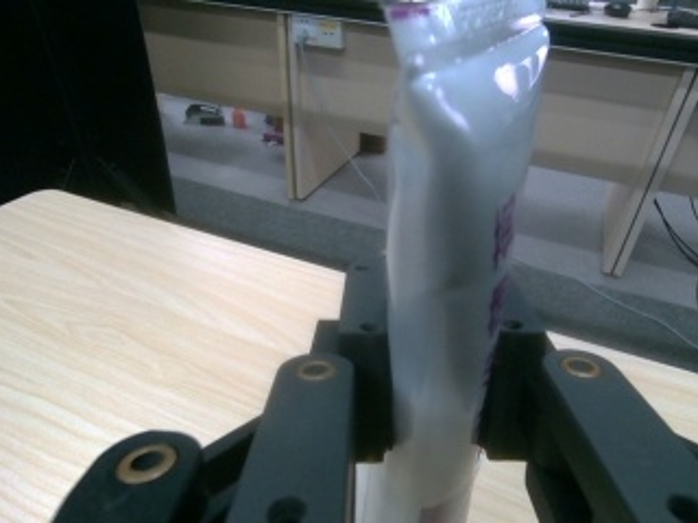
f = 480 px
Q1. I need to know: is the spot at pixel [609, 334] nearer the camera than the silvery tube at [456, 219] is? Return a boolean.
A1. False

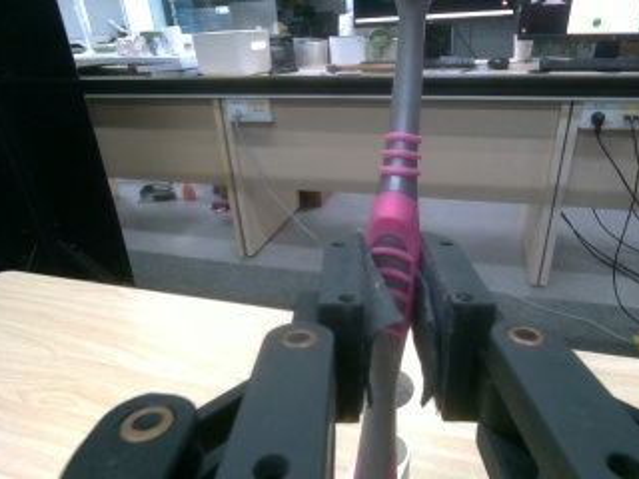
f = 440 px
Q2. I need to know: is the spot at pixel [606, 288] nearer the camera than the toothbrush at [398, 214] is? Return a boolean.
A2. False

